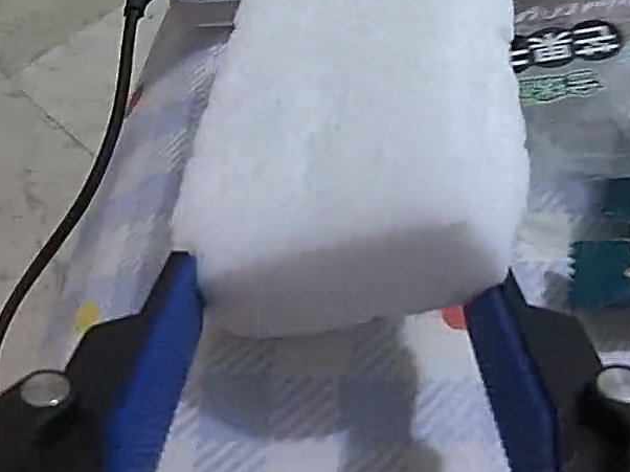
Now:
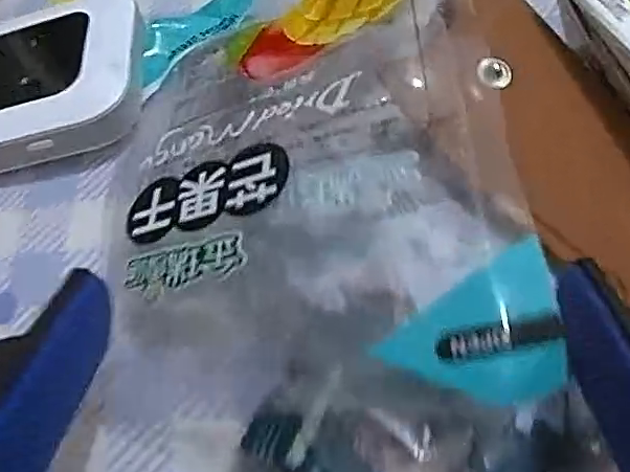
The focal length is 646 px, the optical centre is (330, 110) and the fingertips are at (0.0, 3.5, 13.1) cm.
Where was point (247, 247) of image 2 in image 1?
[604, 78]
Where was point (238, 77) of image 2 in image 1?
out of view
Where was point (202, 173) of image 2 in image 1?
[547, 33]
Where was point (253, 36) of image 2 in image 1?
out of view
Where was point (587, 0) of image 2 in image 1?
out of view
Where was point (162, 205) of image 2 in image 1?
[515, 51]
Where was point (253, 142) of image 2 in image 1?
[587, 19]
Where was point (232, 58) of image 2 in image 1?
out of view
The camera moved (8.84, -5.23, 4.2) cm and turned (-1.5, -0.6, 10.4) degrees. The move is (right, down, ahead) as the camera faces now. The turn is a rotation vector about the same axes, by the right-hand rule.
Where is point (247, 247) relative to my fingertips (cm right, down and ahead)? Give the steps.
In image 1: (604, 78)
Lens distortion: large, but it has little effect on this depth
Corrected for the turn = (604, 78) rotated by (1.5, 0.6, -10.4) degrees = (601, 11)
Shift in x = 601 − 247 = 354 px
Pixels from centre = 601 − 330 = 271 px
Depth = (focal length × move right − pixels from centre × move ahead) ÷ shift = (646 × 8.84 − 271 × 4.2) ÷ 354 = (5710.64 − 1138.2) ÷ 354 = 4572.44 ÷ 354 = 12.9 cm
Right of the camera = (x − centre x) × depth ÷ focal length = (247 − 330) × 12.9 ÷ 646 = -1.7 cm
Down from the camera = (y − centre y) × depth ÷ focal length = (247 − 110) × 12.9 ÷ 646 = 2.7 cm
Offset = (right, down, depth) − fingertips = (-1.7, 2.7, 12.9) − (0.0, 3.5, 13.1) = (-1.7, -0.8, -0.2) cm
Between the fingers? yes
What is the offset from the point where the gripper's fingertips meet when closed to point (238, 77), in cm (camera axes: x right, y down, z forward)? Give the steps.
In image 1: out of view, so can't triangulate
Estimated depth ≈ 16.4 cm
Right of the camera = (x − centre x) × depth ÷ focal length = (238 − 330) × 16.4 ÷ 646 = -2.3 cm
Down from the camera = (y − centre y) × depth ÷ focal length = (77 − 110) × 16.4 ÷ 646 = -0.8 cm
Offset = (right, down, depth) − fingertips = (-2.3, -0.8, 16.4) − (0.0, 3.5, 13.1) = (-2.3, -4.3, 3.3) cm
Between the fingers? no
